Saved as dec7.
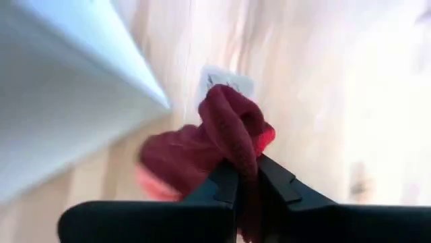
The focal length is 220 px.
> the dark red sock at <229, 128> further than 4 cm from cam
Yes
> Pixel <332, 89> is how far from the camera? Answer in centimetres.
20.6 cm
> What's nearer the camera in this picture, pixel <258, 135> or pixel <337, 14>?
Pixel <258, 135>
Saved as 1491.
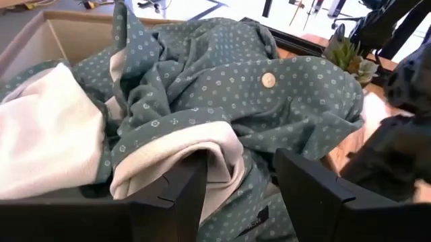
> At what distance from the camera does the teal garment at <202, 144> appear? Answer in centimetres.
9.4 cm
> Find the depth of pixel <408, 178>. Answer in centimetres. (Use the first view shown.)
20.4 cm
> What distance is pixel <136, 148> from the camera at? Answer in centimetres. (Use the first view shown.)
20.1 cm
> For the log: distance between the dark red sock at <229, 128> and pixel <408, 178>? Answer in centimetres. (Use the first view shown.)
21.4 cm
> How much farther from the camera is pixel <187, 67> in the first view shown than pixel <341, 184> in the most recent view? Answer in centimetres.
13.8 cm
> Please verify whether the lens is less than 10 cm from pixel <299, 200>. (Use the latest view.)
Yes
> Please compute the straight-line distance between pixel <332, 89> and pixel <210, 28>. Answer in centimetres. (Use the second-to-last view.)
13.0 cm
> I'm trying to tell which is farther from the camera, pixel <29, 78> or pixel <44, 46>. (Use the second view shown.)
Pixel <44, 46>
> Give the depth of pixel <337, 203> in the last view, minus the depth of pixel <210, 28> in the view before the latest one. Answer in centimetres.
-15.0 cm
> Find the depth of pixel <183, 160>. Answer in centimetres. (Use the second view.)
9.0 cm
